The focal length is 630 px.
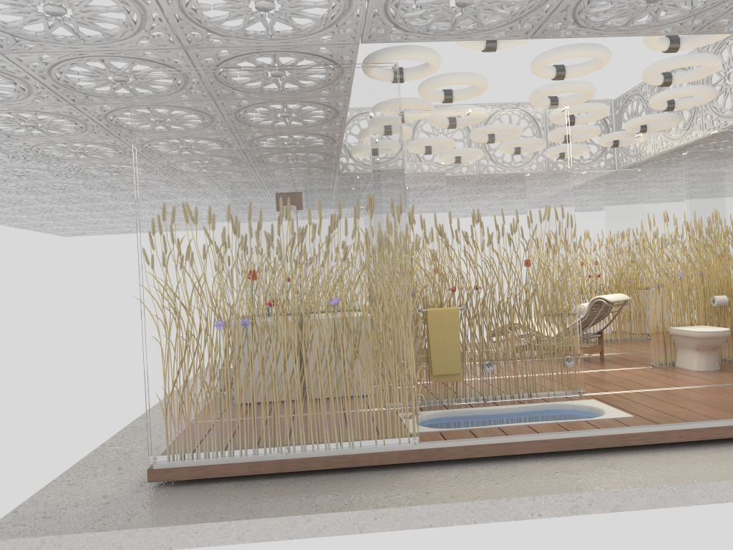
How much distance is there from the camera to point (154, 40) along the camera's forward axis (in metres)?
4.19

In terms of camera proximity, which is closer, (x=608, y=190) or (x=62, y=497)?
(x=62, y=497)

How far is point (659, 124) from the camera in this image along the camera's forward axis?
880 centimetres

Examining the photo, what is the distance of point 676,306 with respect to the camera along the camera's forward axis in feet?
23.1

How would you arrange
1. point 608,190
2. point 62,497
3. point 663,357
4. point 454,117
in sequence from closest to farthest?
point 62,497
point 454,117
point 663,357
point 608,190

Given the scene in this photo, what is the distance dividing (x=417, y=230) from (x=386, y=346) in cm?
159

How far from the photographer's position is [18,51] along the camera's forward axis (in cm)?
426

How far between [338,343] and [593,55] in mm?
3496

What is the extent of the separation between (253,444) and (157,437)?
2.06 feet

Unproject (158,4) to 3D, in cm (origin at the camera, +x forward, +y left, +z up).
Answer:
(369, 121, 157)

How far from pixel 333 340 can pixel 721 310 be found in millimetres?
5057

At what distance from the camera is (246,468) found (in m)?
4.24

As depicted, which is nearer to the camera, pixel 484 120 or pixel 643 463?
pixel 643 463

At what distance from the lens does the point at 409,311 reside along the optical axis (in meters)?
4.32

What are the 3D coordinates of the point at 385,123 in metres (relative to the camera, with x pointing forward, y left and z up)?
(4.32, -0.13, 1.03)

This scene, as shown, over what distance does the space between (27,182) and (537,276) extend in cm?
734

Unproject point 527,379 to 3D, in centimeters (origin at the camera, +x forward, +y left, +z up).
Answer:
(564, -143, -93)

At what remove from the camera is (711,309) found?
7084 millimetres

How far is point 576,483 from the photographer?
12.6 ft

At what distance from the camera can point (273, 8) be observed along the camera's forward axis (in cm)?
380

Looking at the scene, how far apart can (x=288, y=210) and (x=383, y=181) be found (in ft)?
2.21

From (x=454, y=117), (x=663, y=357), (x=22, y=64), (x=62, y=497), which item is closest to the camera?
(x=62, y=497)

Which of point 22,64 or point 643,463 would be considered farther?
point 22,64
